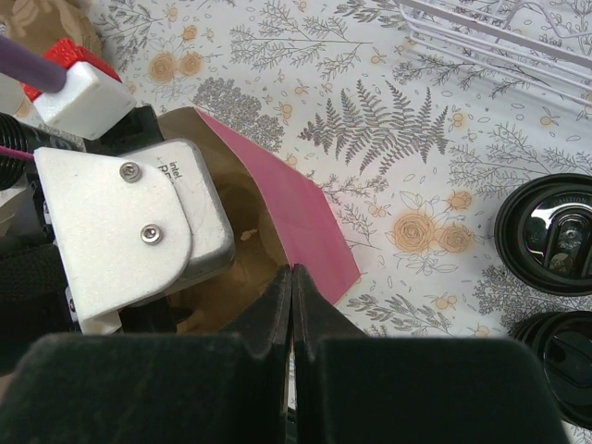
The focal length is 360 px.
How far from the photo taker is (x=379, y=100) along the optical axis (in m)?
0.39

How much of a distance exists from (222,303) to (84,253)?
0.567 feet

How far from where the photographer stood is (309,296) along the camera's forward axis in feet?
0.34

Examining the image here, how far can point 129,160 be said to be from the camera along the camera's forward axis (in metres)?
0.10

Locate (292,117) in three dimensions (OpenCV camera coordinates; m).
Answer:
(-0.004, -0.124, 0.413)

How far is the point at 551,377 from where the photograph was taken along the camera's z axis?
0.29 m

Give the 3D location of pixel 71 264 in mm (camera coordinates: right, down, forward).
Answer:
(-57, 10, 92)

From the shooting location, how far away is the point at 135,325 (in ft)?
0.47

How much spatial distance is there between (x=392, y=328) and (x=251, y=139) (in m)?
0.27

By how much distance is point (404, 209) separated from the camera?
38.0 cm

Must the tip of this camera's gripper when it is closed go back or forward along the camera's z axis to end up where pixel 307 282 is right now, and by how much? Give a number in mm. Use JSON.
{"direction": "back", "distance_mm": 30}

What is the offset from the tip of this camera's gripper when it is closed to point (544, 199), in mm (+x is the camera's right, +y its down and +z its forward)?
(175, -38, 103)

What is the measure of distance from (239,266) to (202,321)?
0.05m

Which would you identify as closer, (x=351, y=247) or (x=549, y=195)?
(x=549, y=195)

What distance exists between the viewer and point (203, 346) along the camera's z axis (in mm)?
33

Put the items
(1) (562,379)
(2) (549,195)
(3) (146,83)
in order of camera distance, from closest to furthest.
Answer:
(2) (549,195) < (1) (562,379) < (3) (146,83)

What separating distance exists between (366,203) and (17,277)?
0.32 m

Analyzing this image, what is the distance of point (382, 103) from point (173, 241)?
1.124ft

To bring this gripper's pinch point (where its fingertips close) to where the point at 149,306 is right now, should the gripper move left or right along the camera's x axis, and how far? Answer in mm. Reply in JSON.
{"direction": "left", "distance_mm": 55}

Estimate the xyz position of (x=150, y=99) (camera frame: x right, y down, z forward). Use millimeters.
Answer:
(-188, -163, 464)

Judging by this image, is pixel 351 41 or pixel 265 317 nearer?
pixel 265 317

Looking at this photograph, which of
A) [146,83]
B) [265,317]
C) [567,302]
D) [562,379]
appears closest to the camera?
[265,317]

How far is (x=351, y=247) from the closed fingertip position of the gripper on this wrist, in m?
0.25

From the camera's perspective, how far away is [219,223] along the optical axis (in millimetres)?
102

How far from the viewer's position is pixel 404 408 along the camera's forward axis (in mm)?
29

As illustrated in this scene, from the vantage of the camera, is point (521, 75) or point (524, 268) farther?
point (521, 75)

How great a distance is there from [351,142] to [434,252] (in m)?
0.14
